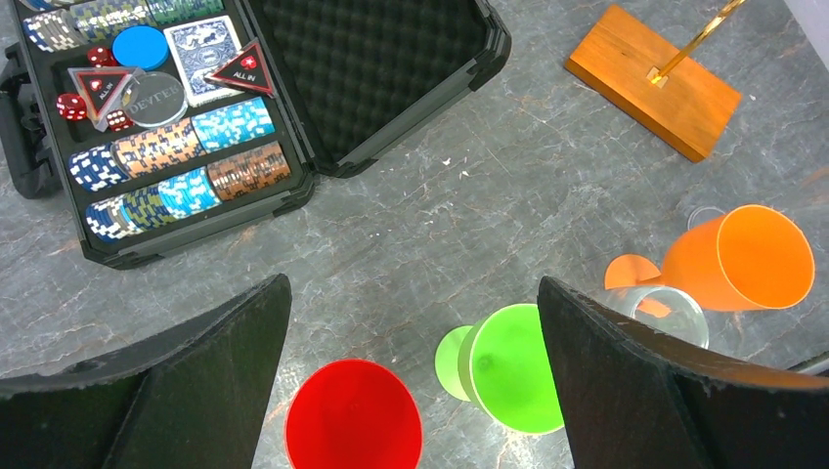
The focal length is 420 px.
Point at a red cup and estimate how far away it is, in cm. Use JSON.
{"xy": [352, 422], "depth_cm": 27.4}
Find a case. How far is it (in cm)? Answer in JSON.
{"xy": [378, 61], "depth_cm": 39.5}
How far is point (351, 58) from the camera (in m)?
0.409
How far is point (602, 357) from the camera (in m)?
0.098
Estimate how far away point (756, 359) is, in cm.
47.8
